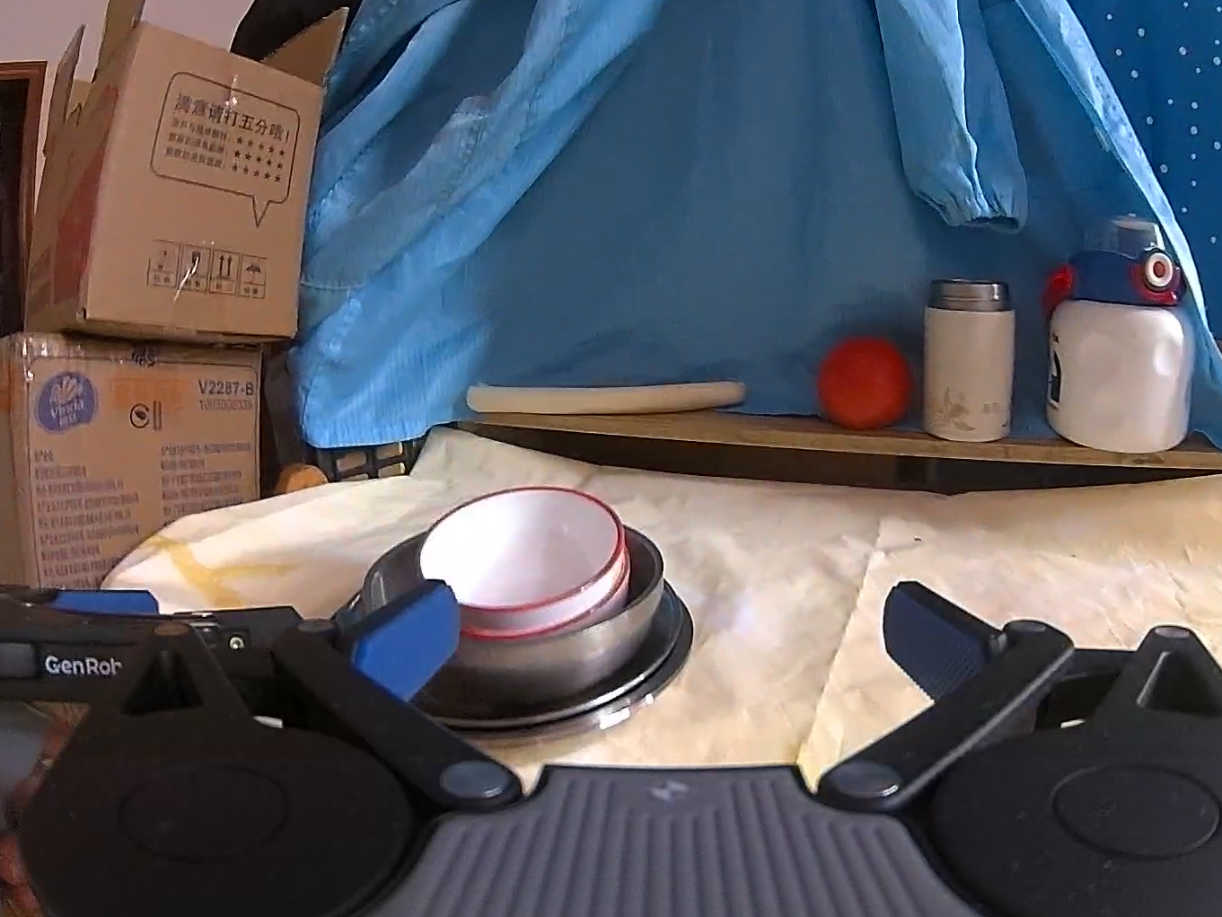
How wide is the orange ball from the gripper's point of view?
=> About 7.1 centimeters.
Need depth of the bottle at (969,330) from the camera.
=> About 42.2 centimeters.
